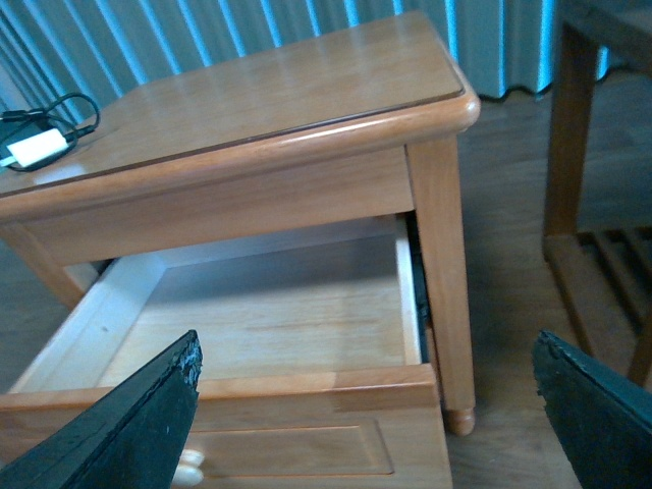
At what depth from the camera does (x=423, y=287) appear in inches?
15.06

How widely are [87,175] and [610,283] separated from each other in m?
0.771

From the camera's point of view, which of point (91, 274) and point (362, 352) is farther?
point (91, 274)

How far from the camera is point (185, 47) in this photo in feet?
5.005

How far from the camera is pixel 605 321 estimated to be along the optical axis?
606 millimetres

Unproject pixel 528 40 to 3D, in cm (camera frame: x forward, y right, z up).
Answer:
(133.5, 66.9, 69.6)

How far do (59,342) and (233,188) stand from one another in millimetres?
240

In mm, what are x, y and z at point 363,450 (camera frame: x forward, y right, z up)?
(271, 24, -135)

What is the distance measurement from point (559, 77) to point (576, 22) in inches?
3.99

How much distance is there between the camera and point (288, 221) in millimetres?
362

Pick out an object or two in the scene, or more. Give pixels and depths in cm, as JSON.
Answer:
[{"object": "pale round knob", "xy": [188, 472], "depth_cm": 28.3}, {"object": "charger", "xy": [40, 148], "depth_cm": 39.9}, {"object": "drawer", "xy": [307, 385], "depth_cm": 23.7}]

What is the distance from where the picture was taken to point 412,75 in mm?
338

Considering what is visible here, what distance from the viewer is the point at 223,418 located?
0.861ft

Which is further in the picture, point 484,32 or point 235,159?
point 484,32

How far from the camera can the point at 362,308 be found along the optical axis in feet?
1.377

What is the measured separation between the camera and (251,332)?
437 millimetres

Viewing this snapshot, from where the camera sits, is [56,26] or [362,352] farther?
[56,26]

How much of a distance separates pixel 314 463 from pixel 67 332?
288mm
